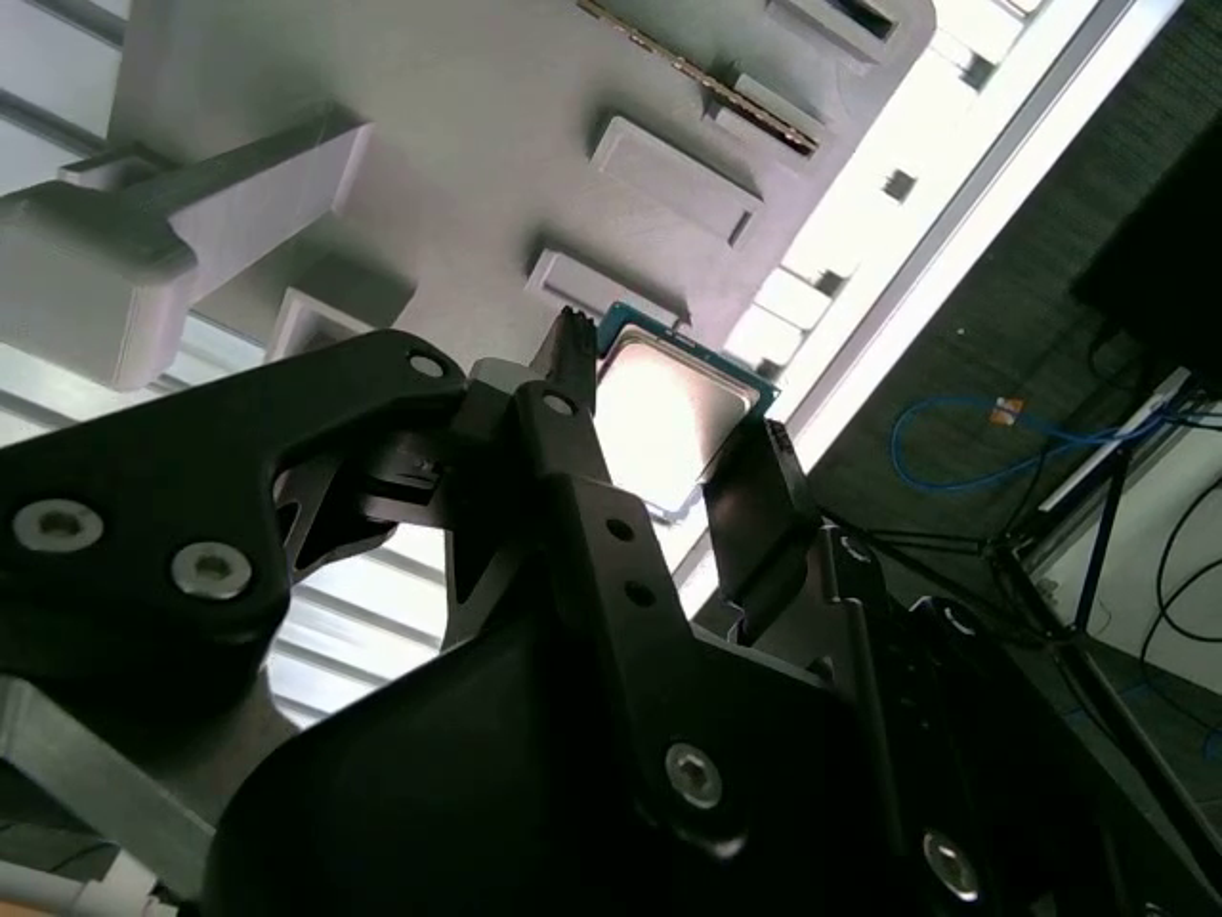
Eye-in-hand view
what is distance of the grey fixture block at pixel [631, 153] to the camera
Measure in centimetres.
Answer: 23.8
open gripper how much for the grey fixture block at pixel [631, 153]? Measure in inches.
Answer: 0.7
